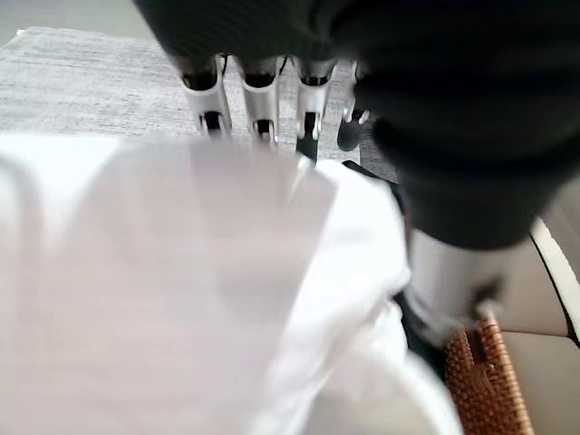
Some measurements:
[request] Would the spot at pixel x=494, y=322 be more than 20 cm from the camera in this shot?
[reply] Yes.
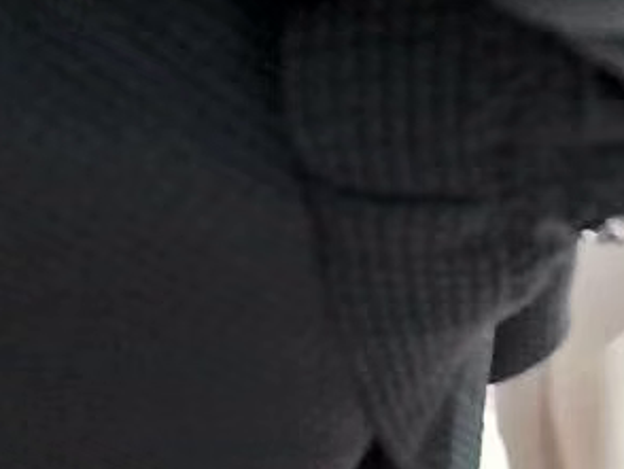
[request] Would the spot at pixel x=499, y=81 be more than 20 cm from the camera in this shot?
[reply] No.
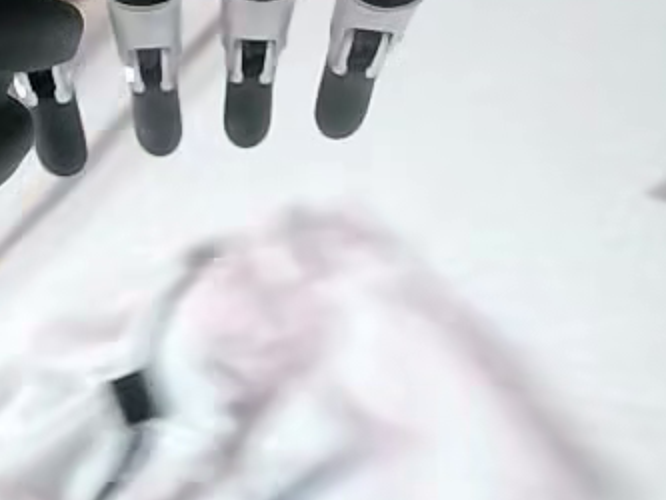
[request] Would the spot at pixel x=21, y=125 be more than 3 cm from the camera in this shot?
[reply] Yes.
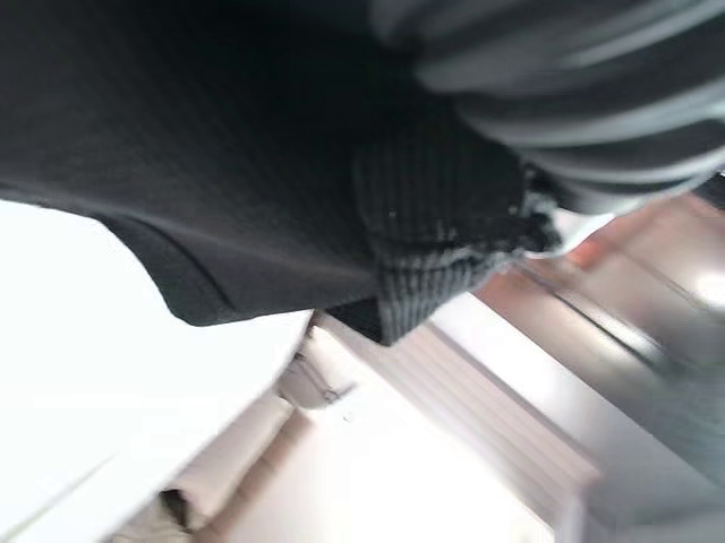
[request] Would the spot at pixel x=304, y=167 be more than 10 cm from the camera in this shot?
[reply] No.
